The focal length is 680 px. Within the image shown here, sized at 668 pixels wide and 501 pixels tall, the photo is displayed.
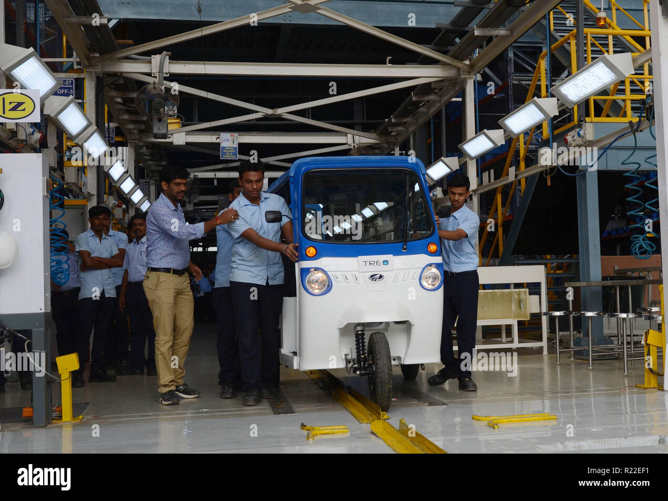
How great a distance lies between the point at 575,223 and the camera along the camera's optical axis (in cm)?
1150

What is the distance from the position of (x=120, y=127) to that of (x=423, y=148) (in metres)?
5.52

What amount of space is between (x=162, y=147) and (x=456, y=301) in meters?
10.2

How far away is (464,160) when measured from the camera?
389 inches

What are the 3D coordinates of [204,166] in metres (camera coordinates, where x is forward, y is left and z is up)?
(17.98, 3.43, 2.22)

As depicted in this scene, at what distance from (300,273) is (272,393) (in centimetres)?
137

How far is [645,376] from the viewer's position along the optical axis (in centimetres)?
632

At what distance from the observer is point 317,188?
552cm

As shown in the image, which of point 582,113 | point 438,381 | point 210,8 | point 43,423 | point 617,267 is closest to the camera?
point 43,423

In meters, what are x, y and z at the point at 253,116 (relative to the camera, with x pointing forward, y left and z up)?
(11.33, 1.34, 2.22)

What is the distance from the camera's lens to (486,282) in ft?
28.9

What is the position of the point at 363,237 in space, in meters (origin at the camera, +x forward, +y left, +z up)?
(5.43, -0.24, 0.10)

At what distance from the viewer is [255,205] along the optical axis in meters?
5.87

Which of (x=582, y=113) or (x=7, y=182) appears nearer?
(x=7, y=182)

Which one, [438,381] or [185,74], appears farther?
[185,74]

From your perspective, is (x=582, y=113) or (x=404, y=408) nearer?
(x=404, y=408)

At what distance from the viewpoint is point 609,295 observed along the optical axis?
39.4 feet

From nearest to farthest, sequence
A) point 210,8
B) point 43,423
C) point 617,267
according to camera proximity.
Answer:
1. point 43,423
2. point 210,8
3. point 617,267

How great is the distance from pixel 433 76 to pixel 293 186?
487cm

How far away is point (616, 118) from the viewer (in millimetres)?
8620

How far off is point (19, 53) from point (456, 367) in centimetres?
474

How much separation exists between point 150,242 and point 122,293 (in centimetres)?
243

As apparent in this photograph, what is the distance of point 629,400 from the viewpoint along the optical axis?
5334 millimetres
